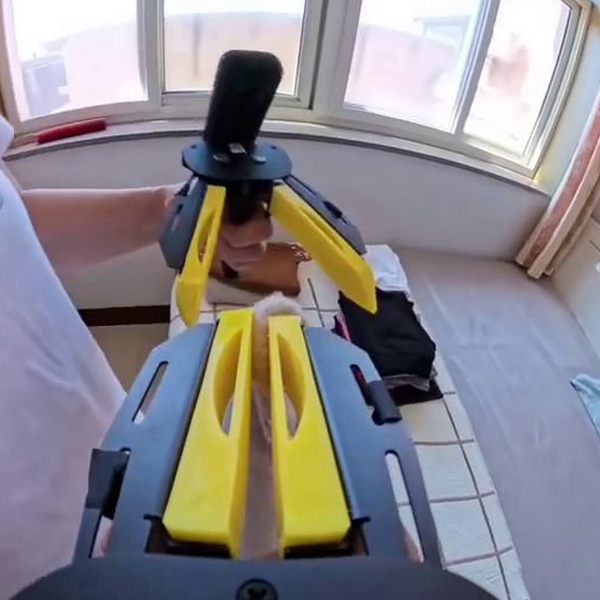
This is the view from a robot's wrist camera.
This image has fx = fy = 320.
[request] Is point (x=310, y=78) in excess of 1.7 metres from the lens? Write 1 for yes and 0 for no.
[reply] 0
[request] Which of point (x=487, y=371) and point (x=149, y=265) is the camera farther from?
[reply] point (x=149, y=265)
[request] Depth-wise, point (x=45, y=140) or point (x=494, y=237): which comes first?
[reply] point (x=45, y=140)
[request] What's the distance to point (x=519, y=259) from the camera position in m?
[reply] 1.84 metres
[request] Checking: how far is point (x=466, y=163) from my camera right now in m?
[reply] 1.48 metres
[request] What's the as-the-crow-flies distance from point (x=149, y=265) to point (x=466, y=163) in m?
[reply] 1.70 metres
